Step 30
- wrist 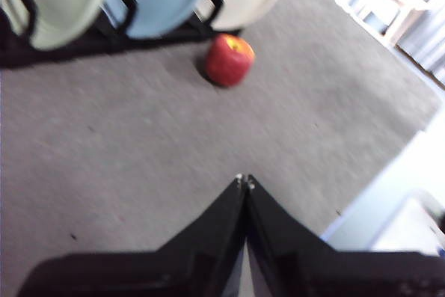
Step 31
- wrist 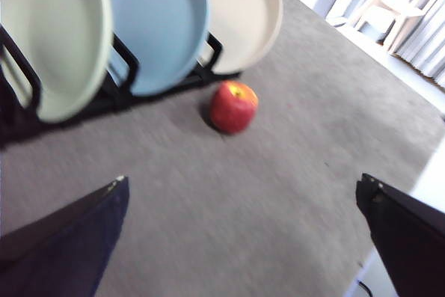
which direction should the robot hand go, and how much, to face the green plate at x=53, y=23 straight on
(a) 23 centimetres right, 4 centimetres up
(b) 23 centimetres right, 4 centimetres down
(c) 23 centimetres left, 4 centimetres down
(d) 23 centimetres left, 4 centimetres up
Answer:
d
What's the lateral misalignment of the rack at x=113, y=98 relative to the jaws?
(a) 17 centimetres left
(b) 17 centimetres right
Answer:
a
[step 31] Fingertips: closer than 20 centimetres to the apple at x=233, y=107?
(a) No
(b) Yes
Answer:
a
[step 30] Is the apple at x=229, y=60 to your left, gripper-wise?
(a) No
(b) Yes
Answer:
b
